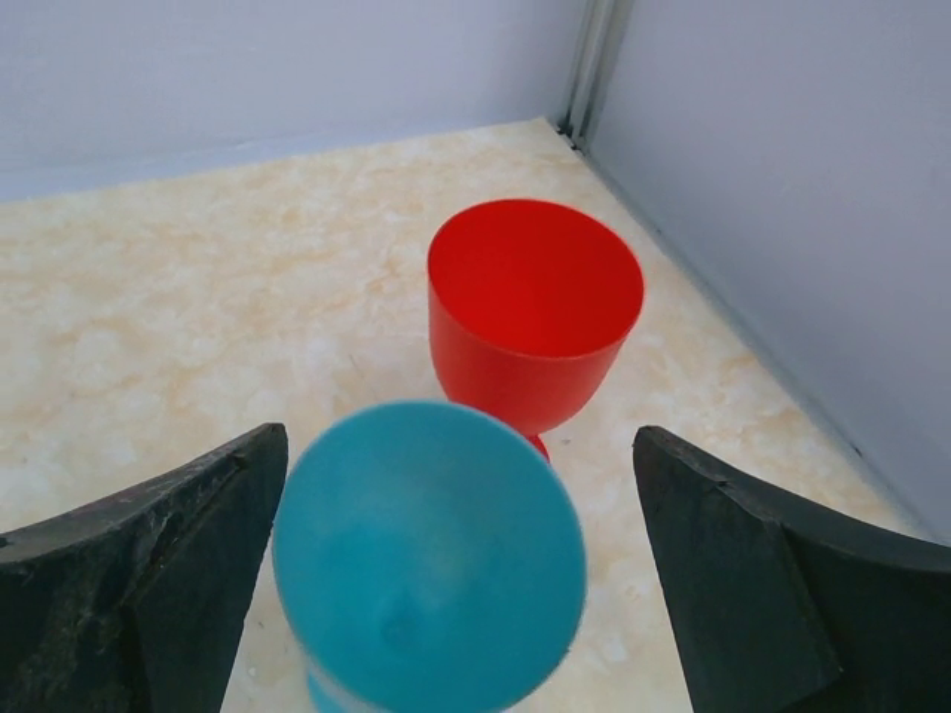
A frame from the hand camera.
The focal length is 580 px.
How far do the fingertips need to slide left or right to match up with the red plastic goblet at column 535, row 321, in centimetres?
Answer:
right: 3.3 cm
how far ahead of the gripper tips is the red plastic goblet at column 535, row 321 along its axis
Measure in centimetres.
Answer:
approximately 11.2 cm
